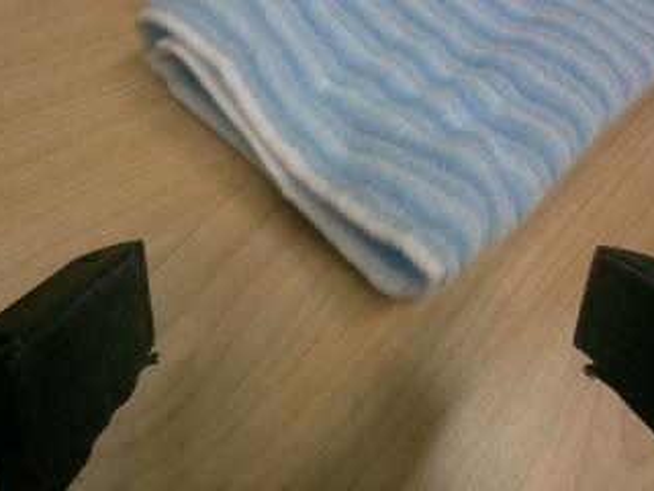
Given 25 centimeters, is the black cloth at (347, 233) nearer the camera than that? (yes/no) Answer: No black cloth visible
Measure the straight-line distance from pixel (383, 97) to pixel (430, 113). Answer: 1.7 centimeters
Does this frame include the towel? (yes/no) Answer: Yes
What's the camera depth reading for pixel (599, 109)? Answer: 15.3 centimeters
